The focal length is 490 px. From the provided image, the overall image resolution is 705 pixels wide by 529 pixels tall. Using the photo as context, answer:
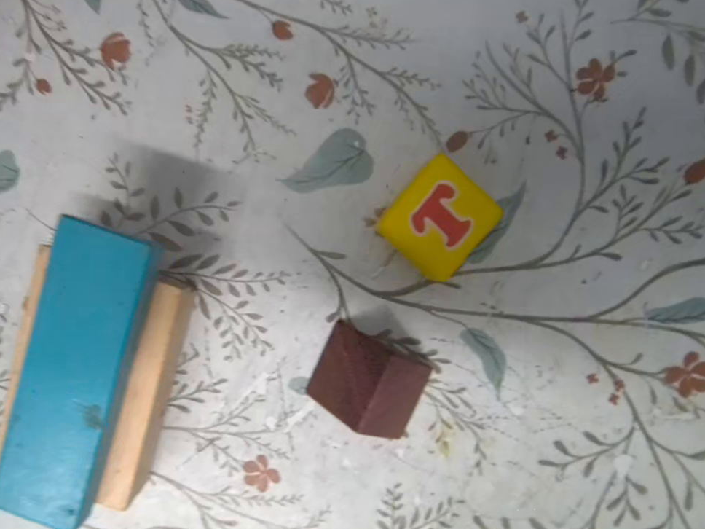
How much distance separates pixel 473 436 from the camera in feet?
0.630

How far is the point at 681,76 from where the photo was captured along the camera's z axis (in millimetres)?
200

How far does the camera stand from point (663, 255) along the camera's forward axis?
0.199 m

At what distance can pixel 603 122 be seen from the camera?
0.647 feet

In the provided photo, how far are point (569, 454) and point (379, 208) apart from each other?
0.113 m

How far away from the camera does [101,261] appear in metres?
0.136

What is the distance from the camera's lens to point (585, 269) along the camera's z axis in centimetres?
19.6

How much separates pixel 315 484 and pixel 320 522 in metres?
0.014

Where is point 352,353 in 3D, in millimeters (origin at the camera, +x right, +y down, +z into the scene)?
(-1, 30, 178)

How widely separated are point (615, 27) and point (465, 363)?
122 millimetres

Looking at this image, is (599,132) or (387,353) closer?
(387,353)

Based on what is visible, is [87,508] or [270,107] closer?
[87,508]

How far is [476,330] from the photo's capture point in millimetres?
192

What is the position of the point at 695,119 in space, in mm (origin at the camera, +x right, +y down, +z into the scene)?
(117, -46, 200)

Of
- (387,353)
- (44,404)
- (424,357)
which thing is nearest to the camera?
(44,404)

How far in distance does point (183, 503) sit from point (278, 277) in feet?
0.304

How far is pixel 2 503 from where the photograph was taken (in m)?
0.132
